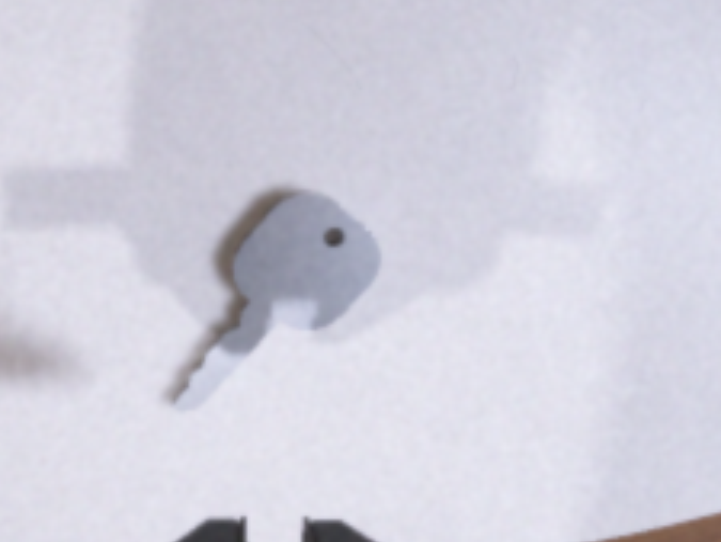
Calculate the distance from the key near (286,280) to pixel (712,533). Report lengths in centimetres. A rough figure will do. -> 18 centimetres
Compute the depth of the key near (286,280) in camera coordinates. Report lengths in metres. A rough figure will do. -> 0.13 metres
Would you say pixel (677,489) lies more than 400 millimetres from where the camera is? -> no
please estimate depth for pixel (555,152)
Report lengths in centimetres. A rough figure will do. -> 13 centimetres
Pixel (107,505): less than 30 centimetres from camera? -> yes
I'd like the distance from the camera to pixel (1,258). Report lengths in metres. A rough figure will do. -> 0.11 metres
